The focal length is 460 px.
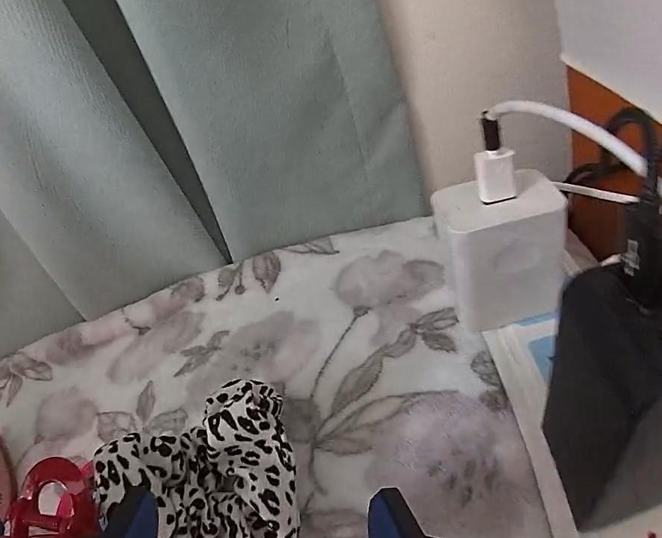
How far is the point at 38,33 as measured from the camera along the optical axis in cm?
15.7

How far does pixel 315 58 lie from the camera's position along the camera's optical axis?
221 millimetres

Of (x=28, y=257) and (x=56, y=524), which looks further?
(x=28, y=257)

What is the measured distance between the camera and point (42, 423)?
24.4 centimetres

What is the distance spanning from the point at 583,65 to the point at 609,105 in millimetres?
24

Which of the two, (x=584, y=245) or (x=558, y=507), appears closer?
(x=558, y=507)

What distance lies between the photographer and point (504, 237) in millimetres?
146

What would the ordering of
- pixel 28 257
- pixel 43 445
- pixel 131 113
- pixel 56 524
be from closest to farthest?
pixel 56 524, pixel 131 113, pixel 43 445, pixel 28 257

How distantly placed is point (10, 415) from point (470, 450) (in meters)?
0.304

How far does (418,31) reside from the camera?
23.1 centimetres

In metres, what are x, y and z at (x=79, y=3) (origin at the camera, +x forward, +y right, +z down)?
(0.163, -0.104, -0.129)

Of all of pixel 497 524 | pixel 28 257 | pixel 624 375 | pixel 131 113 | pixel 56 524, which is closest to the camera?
pixel 624 375

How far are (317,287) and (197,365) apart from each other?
0.264 feet

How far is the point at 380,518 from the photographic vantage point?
0.103 m

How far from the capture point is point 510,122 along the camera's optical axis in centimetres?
25.9

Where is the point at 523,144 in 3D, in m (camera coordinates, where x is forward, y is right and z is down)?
(0.266, 0.121, -0.082)

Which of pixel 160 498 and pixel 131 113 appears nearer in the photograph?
pixel 160 498

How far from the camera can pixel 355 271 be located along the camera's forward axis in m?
0.265

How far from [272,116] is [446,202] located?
115 millimetres

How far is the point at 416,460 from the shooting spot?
165mm

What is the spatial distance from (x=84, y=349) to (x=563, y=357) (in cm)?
29.2

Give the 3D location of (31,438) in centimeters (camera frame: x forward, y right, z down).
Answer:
(23.5, -19.1, 10.2)

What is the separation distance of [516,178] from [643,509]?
0.109 metres
